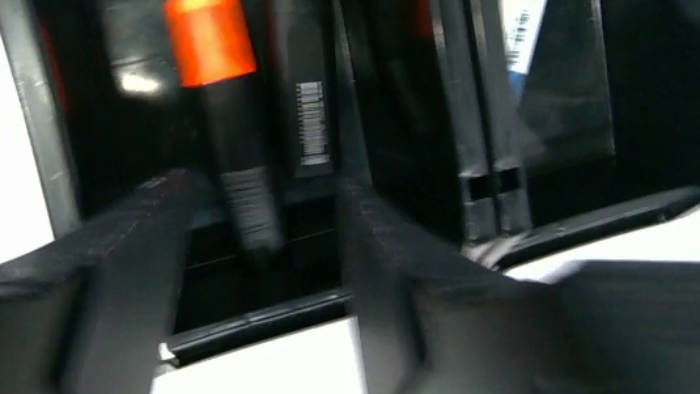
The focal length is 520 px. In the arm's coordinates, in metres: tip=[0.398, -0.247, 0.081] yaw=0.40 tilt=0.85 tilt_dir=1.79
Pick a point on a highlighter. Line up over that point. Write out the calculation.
Highlighter: at (206, 18)
Where the gripper would land: (241, 166)
Offset right in the picture ≈ -0.014 m
Offset up in the picture ≈ 0.054 m
Picture right, in the arm's axes = (cos(yaw), sin(yaw)) = (cos(0.40), sin(0.40)) = (0.921, 0.389)
Picture up, in the arm's axes = (-sin(yaw), cos(yaw)) = (-0.389, 0.921)
Move = offset right × picture right + offset up × picture up = -0.014 × (0.921, 0.389) + 0.054 × (-0.389, 0.921) = (-0.034, 0.044) m
Goal = tip + move = (0.398, -0.247) + (-0.034, 0.044) = (0.364, -0.203) m
Distance to move = √((-0.034)² + 0.044²) = 0.056 m
Lined up to begin with (within 0.02 m)? 0.056 ≥ 0.02, so no
